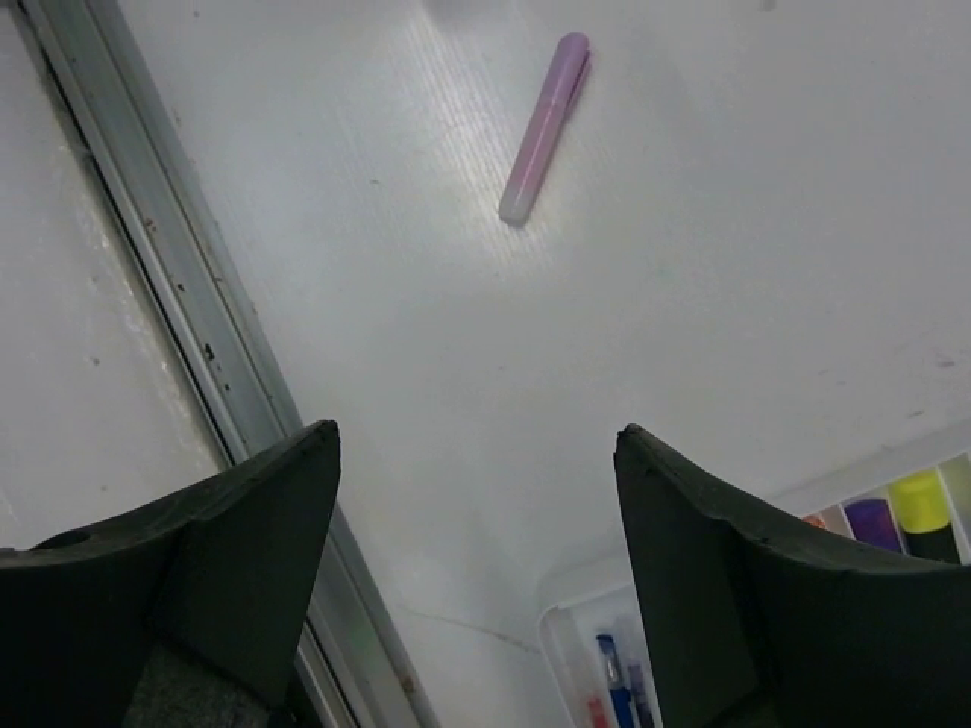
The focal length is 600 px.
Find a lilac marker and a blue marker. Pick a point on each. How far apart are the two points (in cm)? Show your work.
Lilac marker: at (571, 59), depth ≈ 35.8 cm
Blue marker: at (609, 648), depth ≈ 38.5 cm
Difference across the image ≈ 37.1 cm
Depth difference = 38.5 − 35.8 = 2.7 cm
Straight-line distance = √(difference across the image² + depth difference²) = √(37.1² + 2.7²) = 37.2 cm
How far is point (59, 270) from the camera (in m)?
0.393
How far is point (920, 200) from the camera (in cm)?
37.0
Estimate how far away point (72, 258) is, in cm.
39.2
